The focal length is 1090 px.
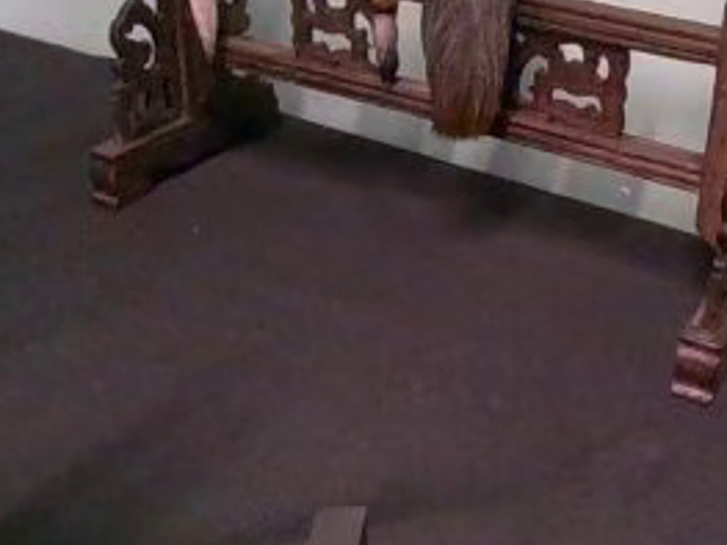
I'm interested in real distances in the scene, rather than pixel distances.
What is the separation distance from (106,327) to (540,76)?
0.172m

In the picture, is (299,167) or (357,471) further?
(299,167)

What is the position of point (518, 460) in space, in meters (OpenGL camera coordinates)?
(0.046, -0.055, -0.322)

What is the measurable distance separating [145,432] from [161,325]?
0.055m

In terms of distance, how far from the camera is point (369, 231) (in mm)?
438

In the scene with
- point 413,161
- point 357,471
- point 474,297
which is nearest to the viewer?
point 357,471

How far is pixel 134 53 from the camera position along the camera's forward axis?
446mm

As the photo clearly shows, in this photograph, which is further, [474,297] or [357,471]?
[474,297]

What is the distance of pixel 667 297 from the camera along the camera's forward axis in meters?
0.388

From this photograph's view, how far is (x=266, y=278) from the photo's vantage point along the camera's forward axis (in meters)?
0.412

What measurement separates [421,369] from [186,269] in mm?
107

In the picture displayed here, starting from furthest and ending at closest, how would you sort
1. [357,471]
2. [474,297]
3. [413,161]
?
1. [413,161]
2. [474,297]
3. [357,471]

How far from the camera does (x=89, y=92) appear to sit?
56.1 cm

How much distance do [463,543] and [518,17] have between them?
0.174 m

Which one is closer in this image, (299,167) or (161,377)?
(161,377)

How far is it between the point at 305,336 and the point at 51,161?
0.178m

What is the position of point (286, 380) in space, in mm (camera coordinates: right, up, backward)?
(-24, -34, -360)

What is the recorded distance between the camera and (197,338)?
0.382m

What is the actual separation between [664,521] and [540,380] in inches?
2.75

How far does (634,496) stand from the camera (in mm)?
306

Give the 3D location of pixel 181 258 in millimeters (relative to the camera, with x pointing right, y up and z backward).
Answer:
(-67, 6, -426)

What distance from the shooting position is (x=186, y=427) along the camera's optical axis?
34.4 cm

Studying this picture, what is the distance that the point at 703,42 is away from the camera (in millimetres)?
331
